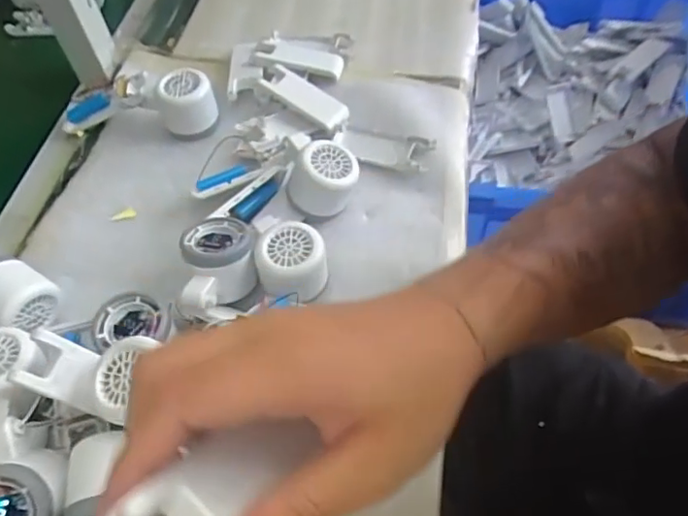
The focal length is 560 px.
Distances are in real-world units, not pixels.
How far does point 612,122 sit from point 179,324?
718mm

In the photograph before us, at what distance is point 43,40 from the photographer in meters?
0.740

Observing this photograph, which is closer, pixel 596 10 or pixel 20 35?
pixel 20 35

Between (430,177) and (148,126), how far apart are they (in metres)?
0.312

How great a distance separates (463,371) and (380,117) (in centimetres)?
40.5

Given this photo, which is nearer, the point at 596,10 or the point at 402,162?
the point at 402,162

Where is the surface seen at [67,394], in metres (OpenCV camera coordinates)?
(-0.189, 0.093, 0.386)

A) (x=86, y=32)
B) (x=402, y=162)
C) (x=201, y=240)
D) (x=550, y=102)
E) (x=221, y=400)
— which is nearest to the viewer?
(x=221, y=400)

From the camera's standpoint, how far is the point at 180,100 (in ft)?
1.886

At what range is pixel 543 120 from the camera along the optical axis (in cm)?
88.6

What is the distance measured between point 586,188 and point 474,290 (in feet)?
0.406

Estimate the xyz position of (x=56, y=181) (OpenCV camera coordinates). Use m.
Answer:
(-0.302, -0.080, 0.592)

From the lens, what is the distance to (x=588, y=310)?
31.1 cm

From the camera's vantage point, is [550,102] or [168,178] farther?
[550,102]

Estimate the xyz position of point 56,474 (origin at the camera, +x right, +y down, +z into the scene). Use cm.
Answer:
(-19.0, 14.4, 37.3)

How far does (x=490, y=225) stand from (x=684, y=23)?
539 mm

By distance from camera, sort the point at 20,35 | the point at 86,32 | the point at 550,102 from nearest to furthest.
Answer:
the point at 86,32 → the point at 20,35 → the point at 550,102

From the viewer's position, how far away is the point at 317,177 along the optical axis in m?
0.497

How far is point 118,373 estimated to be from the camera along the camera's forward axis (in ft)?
1.218

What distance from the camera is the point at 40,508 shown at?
354 millimetres

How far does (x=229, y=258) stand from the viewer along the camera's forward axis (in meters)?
0.448

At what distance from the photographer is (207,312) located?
0.445 m

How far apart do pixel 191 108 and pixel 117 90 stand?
0.310ft
